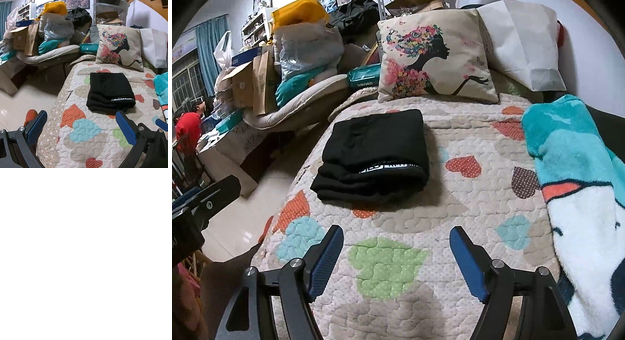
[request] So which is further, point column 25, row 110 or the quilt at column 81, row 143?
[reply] Point column 25, row 110
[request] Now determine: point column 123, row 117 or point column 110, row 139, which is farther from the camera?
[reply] Point column 110, row 139
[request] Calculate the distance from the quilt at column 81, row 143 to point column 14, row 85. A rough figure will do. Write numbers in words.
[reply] One thousand one hundred thirteen millimetres
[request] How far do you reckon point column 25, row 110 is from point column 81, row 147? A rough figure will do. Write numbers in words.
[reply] Seven hundred forty-three millimetres
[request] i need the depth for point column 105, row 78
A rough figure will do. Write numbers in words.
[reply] Three hundred fifty millimetres
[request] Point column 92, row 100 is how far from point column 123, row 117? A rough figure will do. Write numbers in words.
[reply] One hundred ninety-six millimetres
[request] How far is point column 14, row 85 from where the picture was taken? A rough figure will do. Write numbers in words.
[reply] Seven hundred ninety-four millimetres
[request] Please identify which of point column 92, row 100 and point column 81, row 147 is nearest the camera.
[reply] Point column 81, row 147
